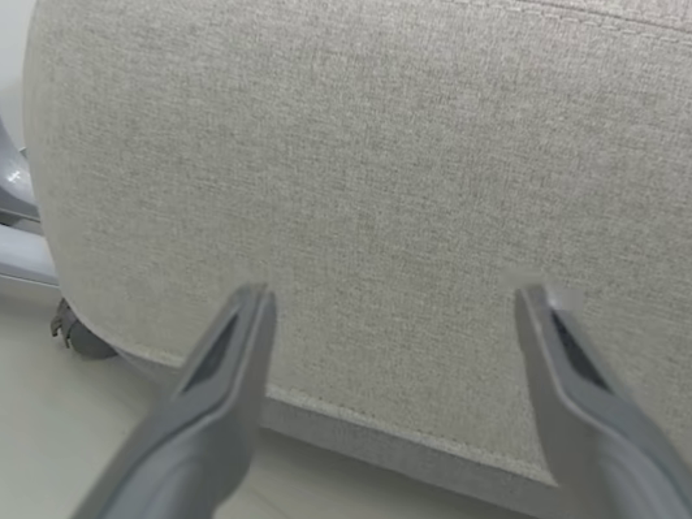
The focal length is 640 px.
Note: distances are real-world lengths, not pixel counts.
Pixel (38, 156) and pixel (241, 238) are 124 mm apart.
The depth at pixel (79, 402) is 495 mm.
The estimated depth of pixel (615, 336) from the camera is 241 mm.
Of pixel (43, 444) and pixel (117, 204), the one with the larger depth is pixel (43, 444).
